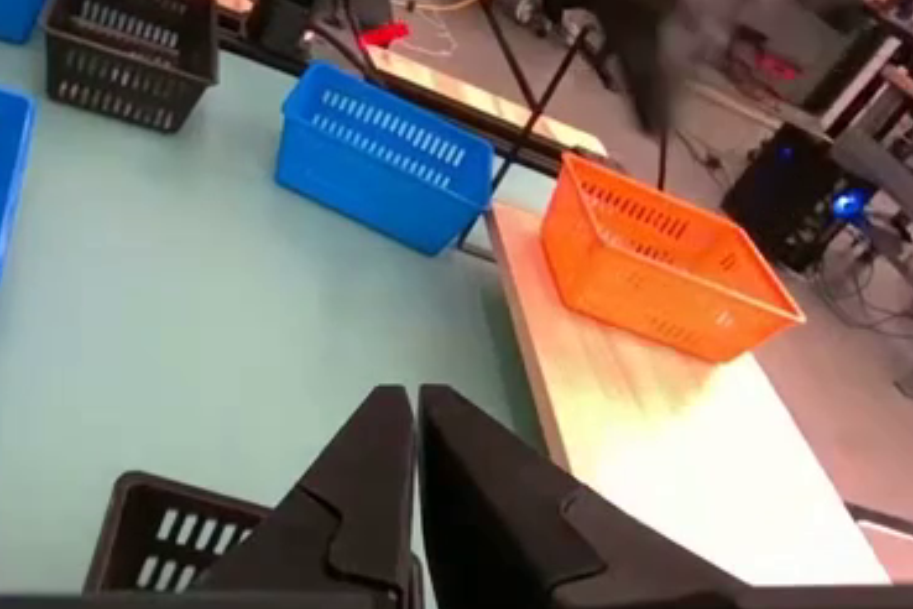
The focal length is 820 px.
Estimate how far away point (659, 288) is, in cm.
47.4
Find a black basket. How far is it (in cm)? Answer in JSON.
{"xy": [189, 540], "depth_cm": 27.8}
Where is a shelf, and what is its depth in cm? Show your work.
Position in the image: (681, 446)
Edges: (511, 314), (877, 560)
Size in the image = √((877 - 511)² + (560 - 314)²) = 441 px
Actual size ≈ 22.9 cm
Distance = focal length · actual size / size in the image = 820 · 22.9 / 441 = 42.6 cm
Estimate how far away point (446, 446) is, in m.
0.087
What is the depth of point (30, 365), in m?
0.348
